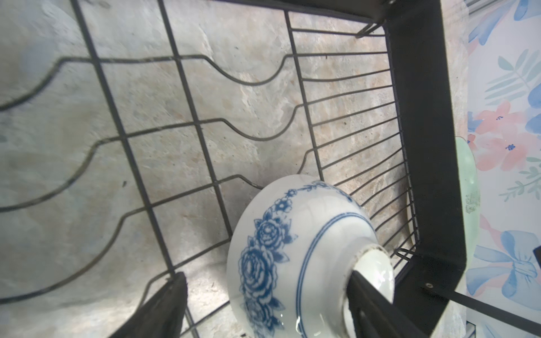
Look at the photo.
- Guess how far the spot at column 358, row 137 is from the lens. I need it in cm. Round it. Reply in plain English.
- The spot at column 358, row 137 has a depth from the camera of 23 centimeters.
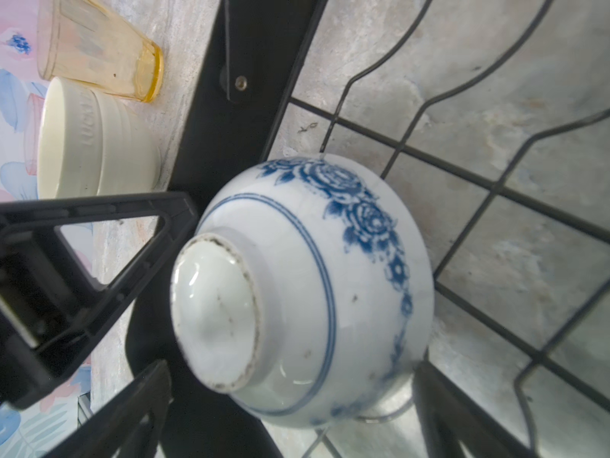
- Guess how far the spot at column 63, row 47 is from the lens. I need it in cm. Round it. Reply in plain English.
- The spot at column 63, row 47 has a depth from the camera of 21 centimeters.
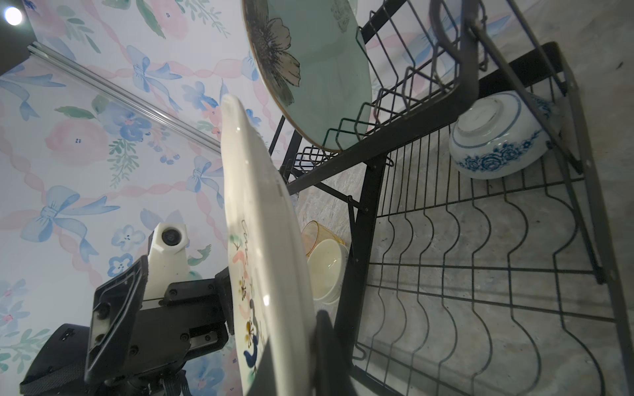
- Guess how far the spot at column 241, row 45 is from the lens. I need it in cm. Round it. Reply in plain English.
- The spot at column 241, row 45 has a depth from the camera of 56 centimeters.
